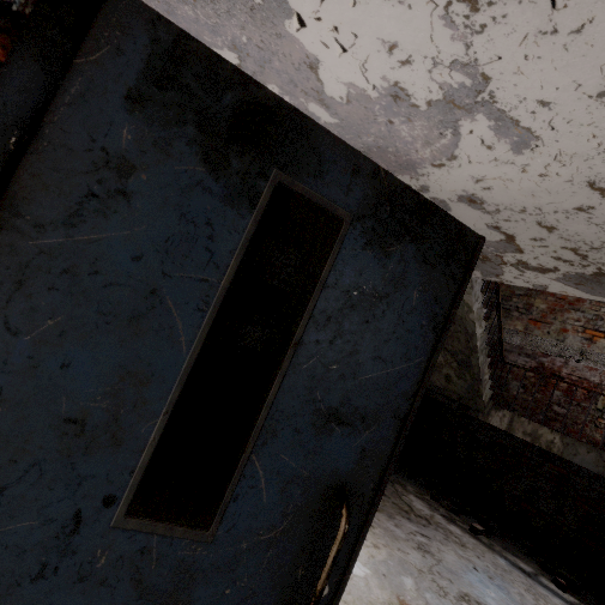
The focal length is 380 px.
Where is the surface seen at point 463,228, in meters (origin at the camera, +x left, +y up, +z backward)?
(-0.50, 0.23, -1.20)

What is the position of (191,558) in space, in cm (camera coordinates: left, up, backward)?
(28, -65, -98)

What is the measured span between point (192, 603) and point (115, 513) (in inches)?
12.9

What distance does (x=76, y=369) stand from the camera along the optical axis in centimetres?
85

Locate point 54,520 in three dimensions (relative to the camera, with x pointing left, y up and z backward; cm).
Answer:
(55, -48, -86)

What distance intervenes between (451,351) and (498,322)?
3.01ft

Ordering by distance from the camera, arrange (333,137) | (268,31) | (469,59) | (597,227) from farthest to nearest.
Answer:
(597,227)
(268,31)
(469,59)
(333,137)

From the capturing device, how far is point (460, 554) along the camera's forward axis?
4522 mm

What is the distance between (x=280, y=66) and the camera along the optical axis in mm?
2531

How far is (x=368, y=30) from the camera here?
1.95 m

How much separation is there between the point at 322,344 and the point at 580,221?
107 inches

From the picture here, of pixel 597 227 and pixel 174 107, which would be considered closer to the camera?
pixel 174 107

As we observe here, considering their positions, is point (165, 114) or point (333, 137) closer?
point (165, 114)

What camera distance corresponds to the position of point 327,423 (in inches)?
42.7

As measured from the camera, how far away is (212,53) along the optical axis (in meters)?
0.88

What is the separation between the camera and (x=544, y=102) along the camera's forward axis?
6.26 ft

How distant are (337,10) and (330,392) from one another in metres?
1.92

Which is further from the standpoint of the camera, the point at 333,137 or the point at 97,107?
the point at 333,137

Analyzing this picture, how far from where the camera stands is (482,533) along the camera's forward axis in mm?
5516

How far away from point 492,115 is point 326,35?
104 centimetres

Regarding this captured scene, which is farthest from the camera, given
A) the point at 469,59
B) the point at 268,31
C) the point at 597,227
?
the point at 597,227

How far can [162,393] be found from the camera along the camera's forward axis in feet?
3.00

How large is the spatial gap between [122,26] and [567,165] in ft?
8.10
